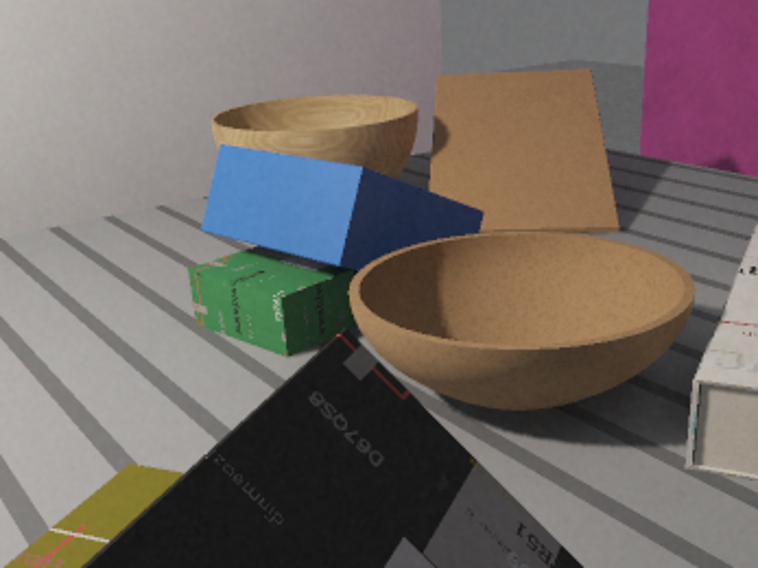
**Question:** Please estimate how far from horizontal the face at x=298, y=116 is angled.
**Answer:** approximately 80 degrees

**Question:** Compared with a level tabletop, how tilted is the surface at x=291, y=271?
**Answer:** approximately 0 degrees

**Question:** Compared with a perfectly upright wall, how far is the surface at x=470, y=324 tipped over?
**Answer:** approximately 55 degrees

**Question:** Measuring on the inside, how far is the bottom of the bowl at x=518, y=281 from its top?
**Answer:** approximately 4 centimetres

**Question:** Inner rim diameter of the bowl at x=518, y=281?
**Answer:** approximately 12 centimetres

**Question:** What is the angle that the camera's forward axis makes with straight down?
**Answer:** approximately 70 degrees

